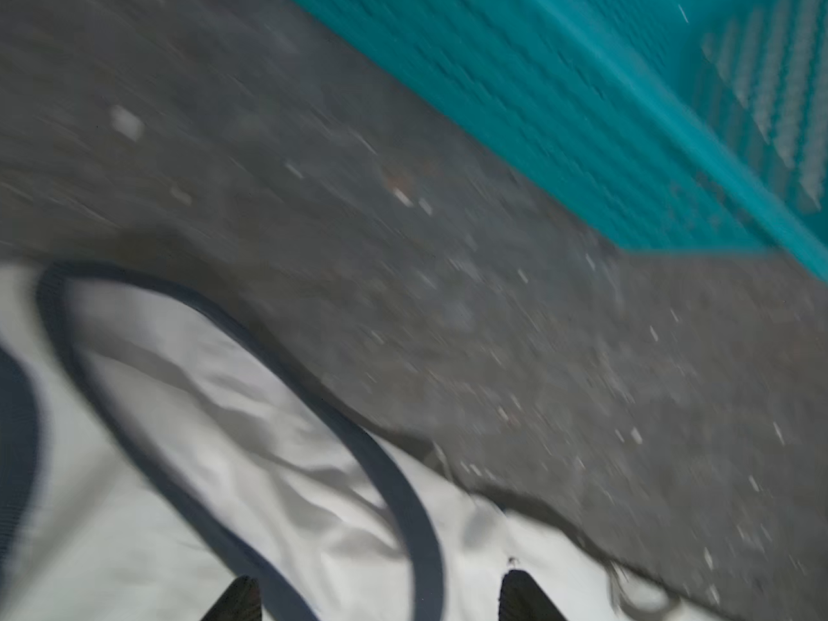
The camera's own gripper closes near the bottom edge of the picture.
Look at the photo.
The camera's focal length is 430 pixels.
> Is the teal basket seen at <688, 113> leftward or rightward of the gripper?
Right
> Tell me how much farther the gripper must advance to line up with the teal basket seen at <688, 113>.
~12.8 centimeters
